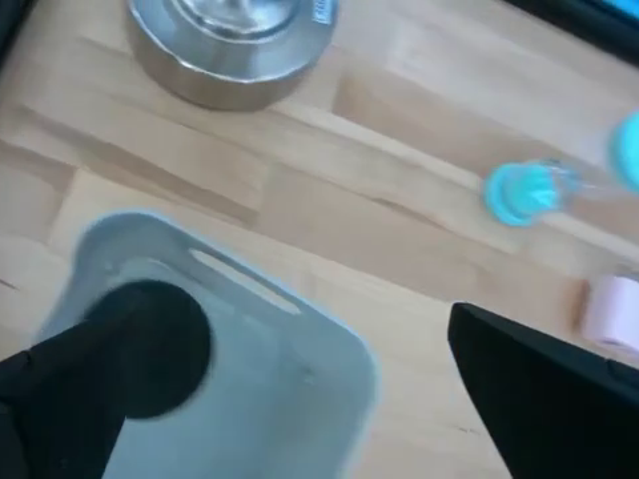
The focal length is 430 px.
sideways move needed to align with the pink block? (in meters) Right 0.238 m
gripper pushed 0.07 m where it points... still short of the pink block? Reply YES or NO. YES
